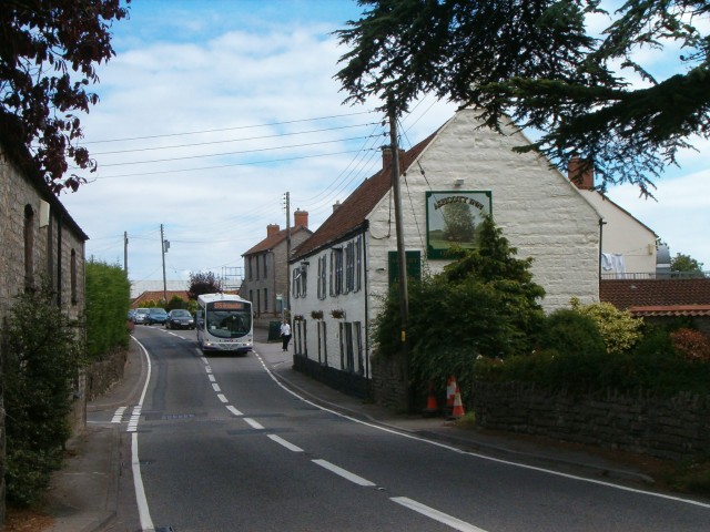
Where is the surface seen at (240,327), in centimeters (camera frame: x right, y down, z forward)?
(-622, 334, 4928)

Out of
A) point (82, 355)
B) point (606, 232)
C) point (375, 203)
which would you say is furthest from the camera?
point (606, 232)

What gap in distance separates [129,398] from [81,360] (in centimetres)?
1940

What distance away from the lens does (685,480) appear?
10.9 metres

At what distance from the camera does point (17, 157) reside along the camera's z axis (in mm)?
9680

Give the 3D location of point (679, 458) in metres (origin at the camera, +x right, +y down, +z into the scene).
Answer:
(4.30, 2.55, 12.06)

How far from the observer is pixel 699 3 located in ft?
32.6

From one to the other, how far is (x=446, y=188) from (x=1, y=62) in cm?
2320

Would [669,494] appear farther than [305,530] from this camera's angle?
Yes

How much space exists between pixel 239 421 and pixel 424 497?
13404 mm

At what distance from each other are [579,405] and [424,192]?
650 inches

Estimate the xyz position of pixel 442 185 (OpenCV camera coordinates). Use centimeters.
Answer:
(295, -273, 3083)

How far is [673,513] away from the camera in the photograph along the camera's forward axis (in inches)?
366

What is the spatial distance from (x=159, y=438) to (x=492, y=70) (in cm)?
1070

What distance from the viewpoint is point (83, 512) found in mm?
10219

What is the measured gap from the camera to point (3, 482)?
8844 mm

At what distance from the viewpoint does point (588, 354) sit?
15.1 metres

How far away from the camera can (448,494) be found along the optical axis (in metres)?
10.8

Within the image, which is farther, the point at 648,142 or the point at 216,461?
the point at 216,461

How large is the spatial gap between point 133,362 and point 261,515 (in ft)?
122

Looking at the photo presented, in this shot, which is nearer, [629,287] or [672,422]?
[672,422]

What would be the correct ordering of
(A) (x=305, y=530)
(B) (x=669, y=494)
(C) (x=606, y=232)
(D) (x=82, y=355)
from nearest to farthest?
(A) (x=305, y=530) < (B) (x=669, y=494) < (D) (x=82, y=355) < (C) (x=606, y=232)

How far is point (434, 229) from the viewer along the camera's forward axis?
30.5m
